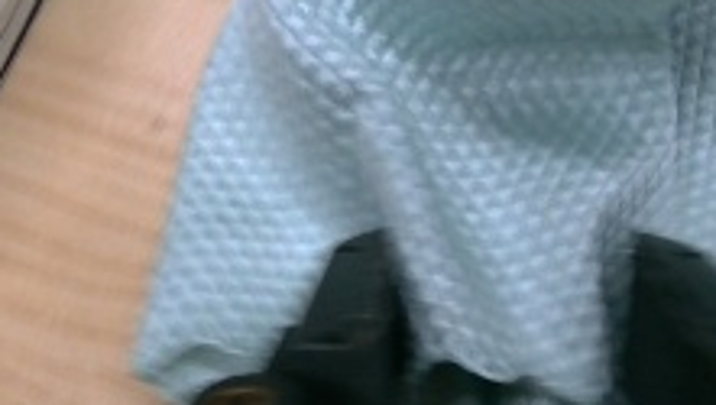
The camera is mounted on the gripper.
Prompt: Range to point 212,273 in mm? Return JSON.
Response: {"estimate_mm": 102}

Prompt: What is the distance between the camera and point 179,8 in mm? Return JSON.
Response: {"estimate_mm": 135}

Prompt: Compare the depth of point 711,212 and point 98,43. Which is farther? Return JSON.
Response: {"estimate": "point 98,43"}

